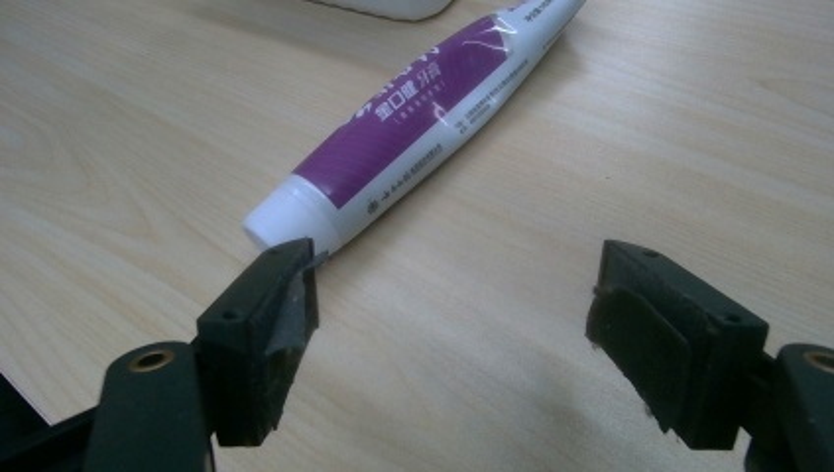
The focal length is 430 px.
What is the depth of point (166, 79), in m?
0.221
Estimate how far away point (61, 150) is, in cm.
19.9
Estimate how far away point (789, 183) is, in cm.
15.3
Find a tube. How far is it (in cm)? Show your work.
Pixel: (427, 113)
Endpoints: (386, 85), (448, 153)
Apparent span = √((448 - 386)² + (153 - 85)²) = 92 px
Real span ≈ 3.4 cm
Distance from the camera = focal length × real span / apparent span = 430 × 3.4 / 92 = 15.9 cm
